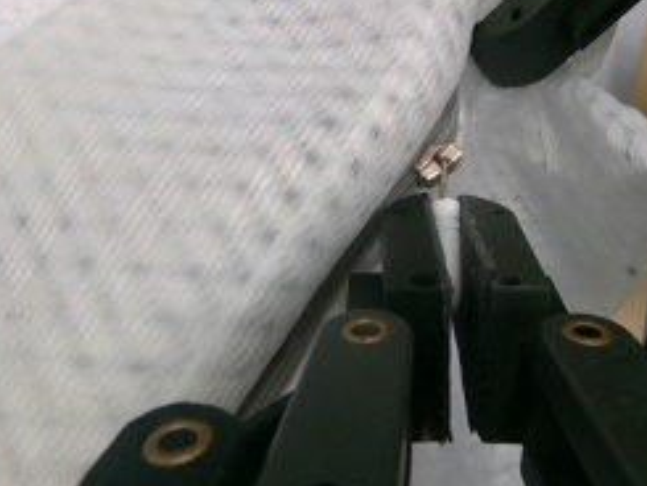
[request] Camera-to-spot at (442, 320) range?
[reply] The depth of the spot at (442, 320) is 83 mm.
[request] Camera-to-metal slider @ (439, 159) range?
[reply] The depth of the metal slider @ (439, 159) is 158 mm.
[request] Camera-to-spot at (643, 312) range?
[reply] The depth of the spot at (643, 312) is 186 mm.
